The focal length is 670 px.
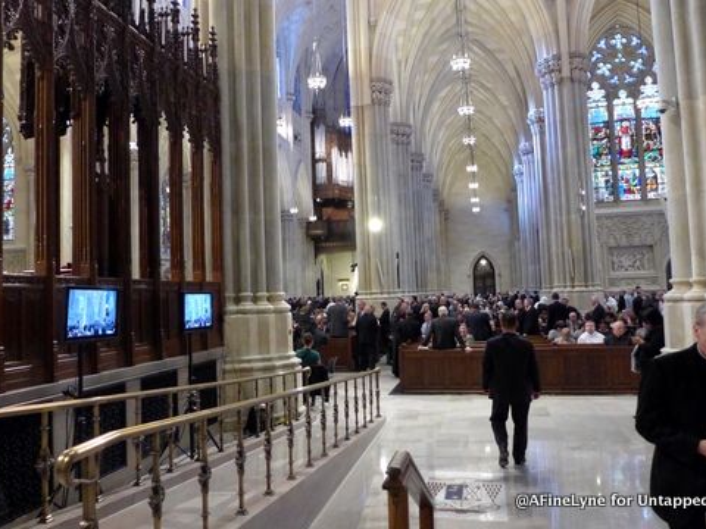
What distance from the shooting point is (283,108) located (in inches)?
1266

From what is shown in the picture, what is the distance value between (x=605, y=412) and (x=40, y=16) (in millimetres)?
9554

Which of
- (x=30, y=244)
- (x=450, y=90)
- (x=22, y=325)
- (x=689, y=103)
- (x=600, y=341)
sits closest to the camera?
(x=22, y=325)

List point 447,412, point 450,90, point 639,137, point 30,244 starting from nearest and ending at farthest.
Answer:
point 447,412 → point 30,244 → point 639,137 → point 450,90

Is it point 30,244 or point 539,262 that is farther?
point 539,262

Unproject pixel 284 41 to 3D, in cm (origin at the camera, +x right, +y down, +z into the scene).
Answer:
(-332, -1079, 3248)

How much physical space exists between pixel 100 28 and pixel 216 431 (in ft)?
16.7

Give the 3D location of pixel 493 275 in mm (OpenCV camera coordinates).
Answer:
(11078, 875, 54127)

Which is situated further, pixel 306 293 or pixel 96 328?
pixel 306 293

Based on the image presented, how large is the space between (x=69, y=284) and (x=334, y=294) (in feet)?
114

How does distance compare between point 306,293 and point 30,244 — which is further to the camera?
point 306,293

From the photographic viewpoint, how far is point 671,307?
29.9 ft

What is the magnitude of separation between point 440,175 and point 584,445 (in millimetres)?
48755

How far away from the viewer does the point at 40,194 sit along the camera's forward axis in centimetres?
613

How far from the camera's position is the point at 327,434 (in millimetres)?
8152

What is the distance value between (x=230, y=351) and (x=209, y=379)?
0.51 meters

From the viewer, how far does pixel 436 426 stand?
32.1 feet

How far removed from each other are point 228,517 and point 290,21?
3098 cm

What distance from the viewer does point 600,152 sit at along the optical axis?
3438cm

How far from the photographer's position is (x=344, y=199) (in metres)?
38.3

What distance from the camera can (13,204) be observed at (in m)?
24.1

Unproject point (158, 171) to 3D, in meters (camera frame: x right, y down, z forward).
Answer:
(-2.49, -1.20, 8.49)

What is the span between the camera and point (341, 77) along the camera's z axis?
3925 cm
